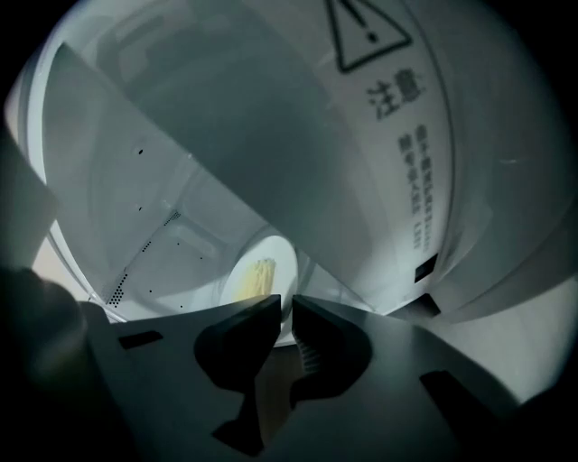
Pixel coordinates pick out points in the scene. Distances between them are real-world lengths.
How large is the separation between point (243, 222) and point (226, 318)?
0.889 ft

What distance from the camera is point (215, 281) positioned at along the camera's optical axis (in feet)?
0.961

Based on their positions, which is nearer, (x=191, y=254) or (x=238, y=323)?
(x=238, y=323)

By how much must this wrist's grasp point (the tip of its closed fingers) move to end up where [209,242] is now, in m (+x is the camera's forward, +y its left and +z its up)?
(0.235, 0.201, 0.023)

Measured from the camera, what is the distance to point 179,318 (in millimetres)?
56

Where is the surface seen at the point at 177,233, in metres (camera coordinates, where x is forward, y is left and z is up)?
(0.286, 0.271, -0.005)

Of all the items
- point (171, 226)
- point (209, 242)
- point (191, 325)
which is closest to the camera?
point (191, 325)

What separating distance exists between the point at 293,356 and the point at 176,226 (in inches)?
14.34

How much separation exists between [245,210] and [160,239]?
205 millimetres

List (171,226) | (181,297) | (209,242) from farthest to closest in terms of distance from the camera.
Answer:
(209,242), (171,226), (181,297)

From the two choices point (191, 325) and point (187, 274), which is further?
point (187, 274)

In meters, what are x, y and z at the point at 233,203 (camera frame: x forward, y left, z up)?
(0.287, 0.118, 0.062)

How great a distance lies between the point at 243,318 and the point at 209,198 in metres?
0.286

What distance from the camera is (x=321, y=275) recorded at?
13.5 centimetres

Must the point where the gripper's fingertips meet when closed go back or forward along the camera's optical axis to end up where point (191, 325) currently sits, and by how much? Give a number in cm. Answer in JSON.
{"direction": "back", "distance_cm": 5.5}

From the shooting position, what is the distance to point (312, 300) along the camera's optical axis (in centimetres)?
8.9

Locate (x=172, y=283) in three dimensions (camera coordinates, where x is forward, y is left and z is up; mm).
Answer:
(225, 239, -109)

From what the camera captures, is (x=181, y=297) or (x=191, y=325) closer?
(x=191, y=325)

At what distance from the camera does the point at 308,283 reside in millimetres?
139

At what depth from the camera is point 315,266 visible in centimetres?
14.4

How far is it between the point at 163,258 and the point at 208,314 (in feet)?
0.913

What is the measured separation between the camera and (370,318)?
0.060m

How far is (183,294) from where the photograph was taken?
23.5 centimetres

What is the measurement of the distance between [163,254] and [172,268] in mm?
37

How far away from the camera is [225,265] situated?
315mm

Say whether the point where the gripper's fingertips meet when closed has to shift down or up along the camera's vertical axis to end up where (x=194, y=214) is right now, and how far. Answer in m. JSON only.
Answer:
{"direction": "up", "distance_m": 0.095}

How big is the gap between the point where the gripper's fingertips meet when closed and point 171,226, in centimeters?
32.7
